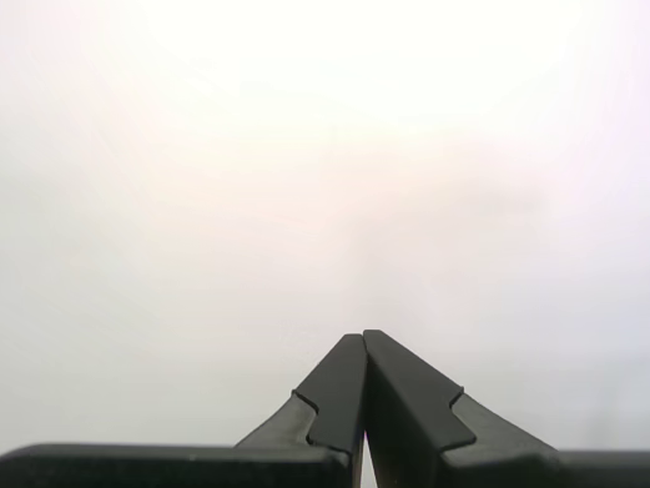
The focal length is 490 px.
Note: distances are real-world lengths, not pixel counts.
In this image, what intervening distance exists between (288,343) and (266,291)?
111mm

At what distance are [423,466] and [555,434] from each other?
113.8 cm

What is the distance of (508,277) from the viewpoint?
93.2cm

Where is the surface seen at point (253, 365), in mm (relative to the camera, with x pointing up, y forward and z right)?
(-230, 921, -135)

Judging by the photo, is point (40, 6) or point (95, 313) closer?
point (40, 6)

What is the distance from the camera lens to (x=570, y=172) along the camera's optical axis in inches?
35.08

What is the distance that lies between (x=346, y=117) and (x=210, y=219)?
0.957ft

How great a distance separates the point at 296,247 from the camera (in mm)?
883

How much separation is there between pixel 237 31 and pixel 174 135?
19.7cm

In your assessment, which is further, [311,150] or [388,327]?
[388,327]

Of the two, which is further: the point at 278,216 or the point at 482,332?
the point at 482,332

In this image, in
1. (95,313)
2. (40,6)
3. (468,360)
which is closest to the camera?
(40,6)

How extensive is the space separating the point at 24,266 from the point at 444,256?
2.465ft

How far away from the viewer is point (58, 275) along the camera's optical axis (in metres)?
0.852

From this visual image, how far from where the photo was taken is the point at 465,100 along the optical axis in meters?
0.850

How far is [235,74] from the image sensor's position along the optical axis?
2.668 feet

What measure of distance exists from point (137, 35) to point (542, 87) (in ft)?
2.223

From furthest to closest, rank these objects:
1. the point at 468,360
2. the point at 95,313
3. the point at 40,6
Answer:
the point at 468,360 → the point at 95,313 → the point at 40,6

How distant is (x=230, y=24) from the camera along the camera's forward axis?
2.617ft

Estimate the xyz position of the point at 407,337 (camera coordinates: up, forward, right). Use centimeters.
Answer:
(-18.1, 94.3, 15.8)

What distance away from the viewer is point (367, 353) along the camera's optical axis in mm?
91

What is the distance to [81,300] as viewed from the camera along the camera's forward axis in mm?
865

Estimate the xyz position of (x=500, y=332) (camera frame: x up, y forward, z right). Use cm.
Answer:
(-17.4, 95.9, 34.4)
